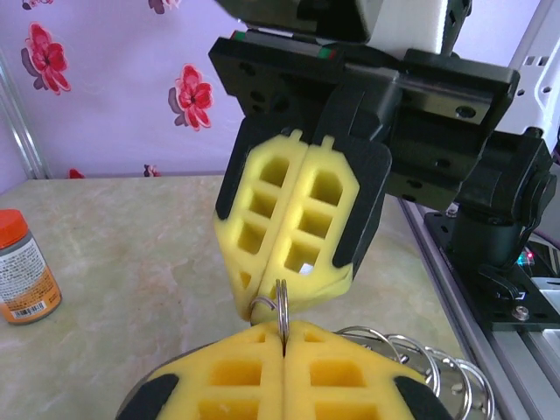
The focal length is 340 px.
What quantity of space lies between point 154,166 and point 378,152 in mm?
695

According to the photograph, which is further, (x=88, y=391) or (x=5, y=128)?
(x=5, y=128)

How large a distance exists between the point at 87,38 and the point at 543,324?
77.7cm

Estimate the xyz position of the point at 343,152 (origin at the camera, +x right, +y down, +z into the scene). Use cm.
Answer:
(1.9, -1.7, 10.6)

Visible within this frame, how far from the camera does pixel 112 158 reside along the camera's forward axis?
0.72 metres

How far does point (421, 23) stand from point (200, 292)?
339 mm

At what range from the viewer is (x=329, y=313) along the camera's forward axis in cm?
33.9

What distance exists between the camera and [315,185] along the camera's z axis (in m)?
0.11

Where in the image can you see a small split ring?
(282, 306)

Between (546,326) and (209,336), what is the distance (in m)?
0.31

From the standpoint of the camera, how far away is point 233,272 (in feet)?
0.39

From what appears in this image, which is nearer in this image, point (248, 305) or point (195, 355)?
point (195, 355)

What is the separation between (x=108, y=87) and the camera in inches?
25.67

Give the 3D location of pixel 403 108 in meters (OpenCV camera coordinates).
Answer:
(0.044, -0.036, 0.122)

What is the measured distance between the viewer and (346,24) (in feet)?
0.28

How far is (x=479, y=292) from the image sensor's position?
1.121 ft

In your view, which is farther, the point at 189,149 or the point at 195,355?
the point at 189,149

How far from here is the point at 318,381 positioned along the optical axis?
70 millimetres
